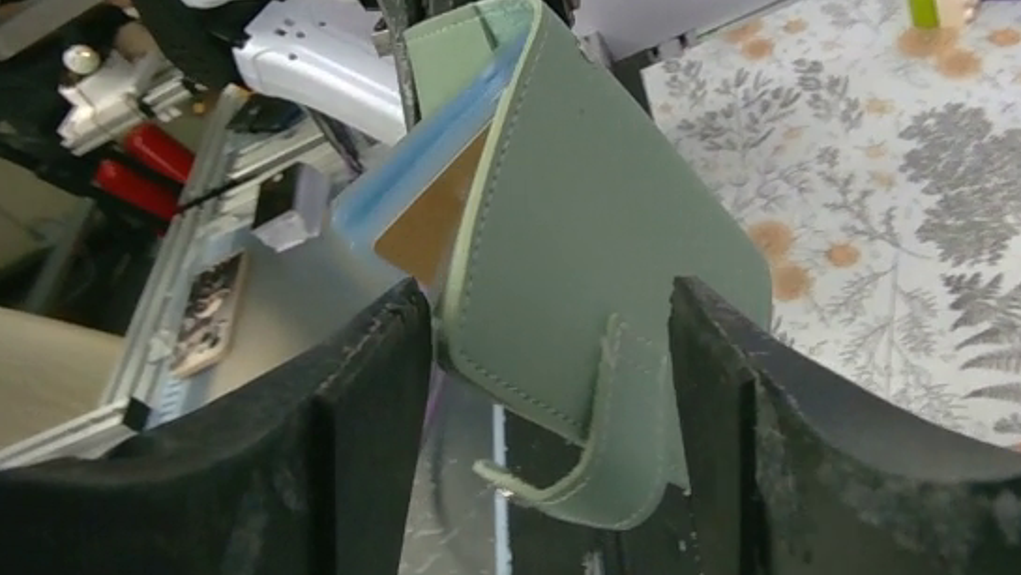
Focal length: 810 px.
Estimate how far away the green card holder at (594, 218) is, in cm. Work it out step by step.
Actual size ≈ 10.3 cm
Opposite edges: (576, 40), (624, 527)
Apparent size = sqrt((624 - 576)^2 + (527 - 40)^2) = 489 px
Distance = focal length * actual size / apparent size = 810 * 10.3 / 489 = 17.1 cm
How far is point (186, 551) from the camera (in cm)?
5.1
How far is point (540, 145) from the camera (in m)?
0.163
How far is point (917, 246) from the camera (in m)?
0.516
